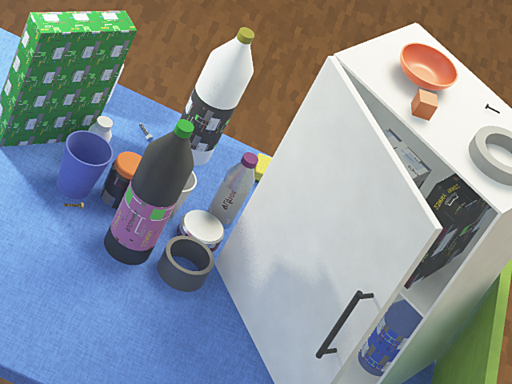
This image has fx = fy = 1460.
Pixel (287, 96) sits 4.41 m from the camera.
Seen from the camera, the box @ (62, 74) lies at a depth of 2.62 m.
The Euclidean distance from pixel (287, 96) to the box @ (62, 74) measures 1.85 m.
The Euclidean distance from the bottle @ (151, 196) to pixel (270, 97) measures 1.92 m.
